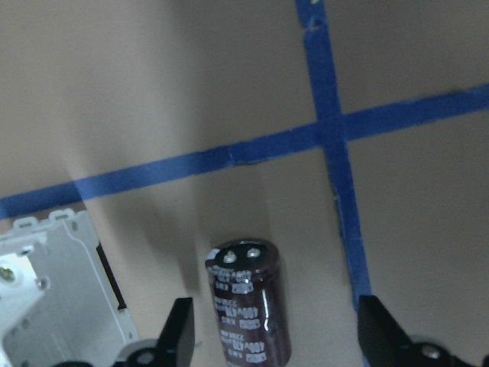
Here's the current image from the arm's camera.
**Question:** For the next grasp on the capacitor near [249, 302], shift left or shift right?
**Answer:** left

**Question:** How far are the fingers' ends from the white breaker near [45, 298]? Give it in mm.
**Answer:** 92

